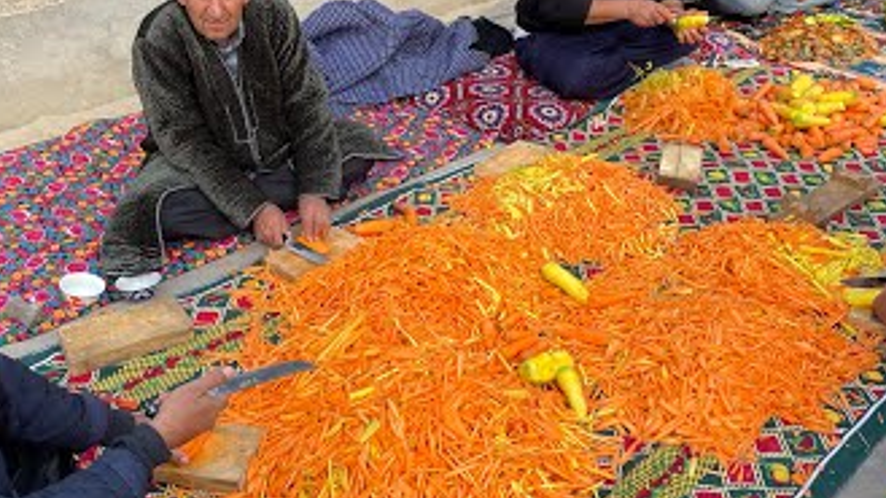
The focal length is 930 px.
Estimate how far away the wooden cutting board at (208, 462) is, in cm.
270.3
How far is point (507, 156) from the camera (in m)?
4.441
